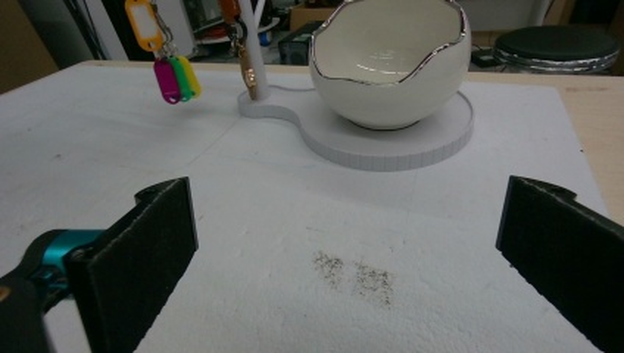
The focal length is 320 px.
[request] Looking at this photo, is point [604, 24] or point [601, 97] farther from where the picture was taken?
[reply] Point [604, 24]
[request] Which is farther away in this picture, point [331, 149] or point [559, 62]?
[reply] Point [559, 62]
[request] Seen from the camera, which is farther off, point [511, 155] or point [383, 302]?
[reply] Point [511, 155]
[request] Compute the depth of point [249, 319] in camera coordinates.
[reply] 177 mm
